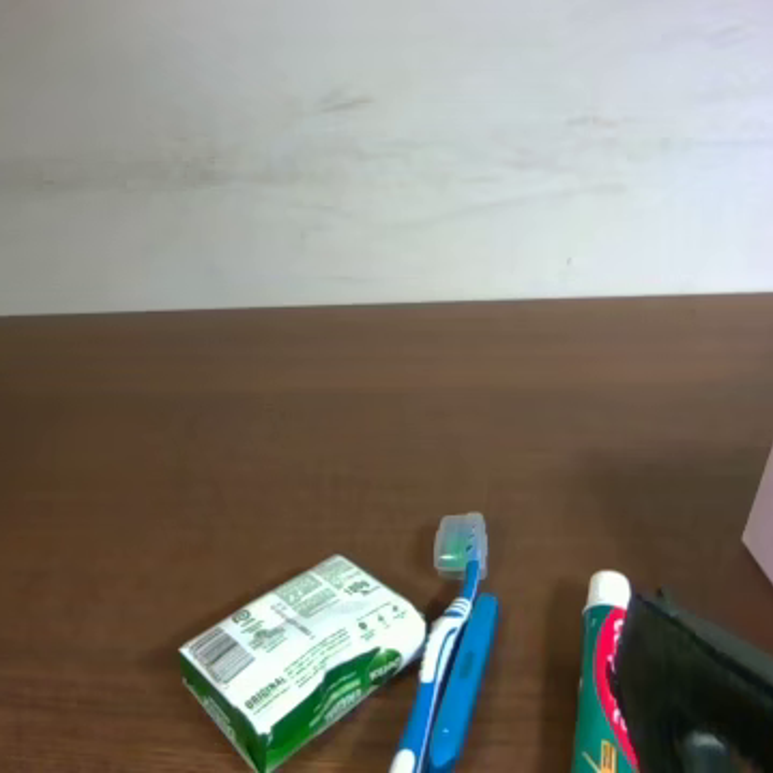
Q1. Is the blue toothbrush near x=462, y=537 on the right-hand or left-hand side of the green-and-white Dettol soap pack near x=295, y=658 in this picture?
A1. Right

Q2. Quick one: in the image, is the green-and-white Dettol soap pack near x=295, y=658 down or up from the blue toothbrush near x=462, y=537?
A2. Down

